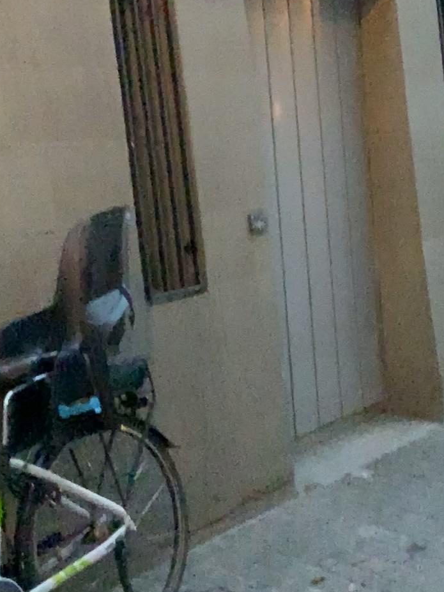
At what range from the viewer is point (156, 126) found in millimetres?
3952

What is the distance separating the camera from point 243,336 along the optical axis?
4.15 metres

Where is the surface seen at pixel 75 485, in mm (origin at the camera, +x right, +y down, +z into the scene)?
(-436, 564, 3152)

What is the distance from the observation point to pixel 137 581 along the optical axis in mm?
3450

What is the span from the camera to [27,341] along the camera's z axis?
3122 mm

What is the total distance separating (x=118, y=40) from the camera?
379 centimetres

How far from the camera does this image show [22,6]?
133 inches

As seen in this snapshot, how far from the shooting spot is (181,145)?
4.06 metres

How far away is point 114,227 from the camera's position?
352 cm

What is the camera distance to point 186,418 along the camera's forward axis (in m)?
3.97
